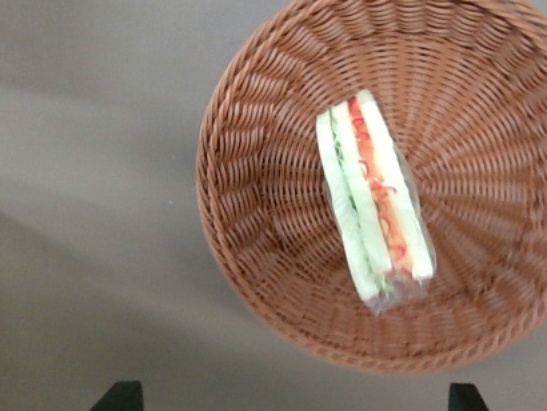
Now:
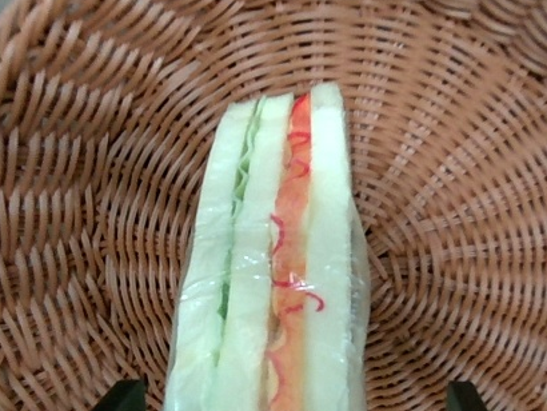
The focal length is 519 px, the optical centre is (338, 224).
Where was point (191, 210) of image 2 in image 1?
[310, 177]
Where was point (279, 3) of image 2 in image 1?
[324, 55]
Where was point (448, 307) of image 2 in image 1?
[462, 184]
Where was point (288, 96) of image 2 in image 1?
[344, 102]
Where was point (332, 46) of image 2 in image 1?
[358, 68]
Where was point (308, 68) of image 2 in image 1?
[349, 84]
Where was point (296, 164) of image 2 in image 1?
[361, 134]
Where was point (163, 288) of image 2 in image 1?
[308, 223]
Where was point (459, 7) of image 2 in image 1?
[416, 28]
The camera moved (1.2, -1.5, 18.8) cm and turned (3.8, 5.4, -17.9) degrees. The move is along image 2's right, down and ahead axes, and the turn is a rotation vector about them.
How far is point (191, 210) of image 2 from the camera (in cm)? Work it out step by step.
Same point in image 1: (310, 177)
Lens distortion: small
Without the rotation = (310, 177) rotated by (-3.8, -5.4, 17.9) degrees = (272, 197)
Parallax in x = 272 - 191 = 81 px
Pixels from centre = 272 - 338 = -66 px
Depth = (focal length × move right - pixels from centre × move ahead) / parallax = (519 × 1.2 - (-66) × 18.8) / 81 = (622.8 - (-1240.8)) / 81 = 1863.6 / 81 = 23.0 cm
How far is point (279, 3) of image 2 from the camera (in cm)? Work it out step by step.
Same point in image 1: (324, 55)
Lens distortion: small
Without the rotation = (324, 55) rotated by (-3.8, -5.4, 17.9) degrees = (323, 88)
Parallax in y = 88 - 3 = 85 px
Pixels from centre = 88 - 224 = -136 px
Depth = (focal length × move down - pixels from centre × move ahead) / parallax = (519 × (-1.5) - (-136) × 18.8) / 85 = (-778.5 - (-2556.8)) / 85 = 1778.3 / 85 = 20.9 cm
